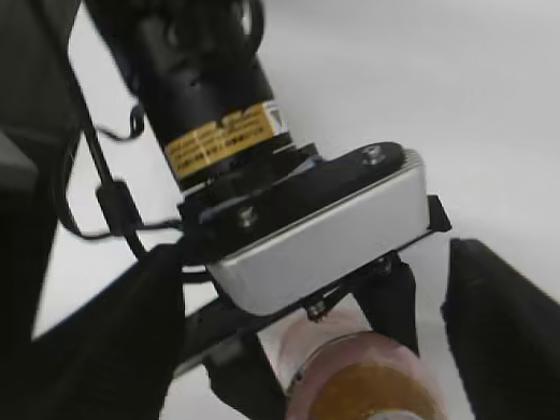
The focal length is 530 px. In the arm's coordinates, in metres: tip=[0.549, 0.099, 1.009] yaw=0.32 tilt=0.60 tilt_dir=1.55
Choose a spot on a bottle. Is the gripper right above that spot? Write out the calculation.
Bottle: at (359, 388)
Going straight down, the gripper lands at: (292, 273)
Gap right in the image ≈ 0.029 m
Gap up in the image ≈ -0.041 m
Image right, in the arm's axes = (cos(yaw), sin(yaw)) = (cos(0.32), sin(0.32)) = (0.949, 0.315)
Image up, in the arm's axes = (-sin(yaw), cos(yaw)) = (-0.315, 0.949)
Move = gap right × image right + gap up × image up = 0.029 × (0.949, 0.315) + (-0.041) × (-0.315, 0.949) = (0.040, -0.030) m
Target = tip + move = (0.549, 0.099) + (0.040, -0.030) = (0.589, 0.069) m
Distance to move = √(0.040² + (-0.030)²) = 0.050 m
Lined up (within 0.02 m)? 0.050 ≥ 0.02, so no
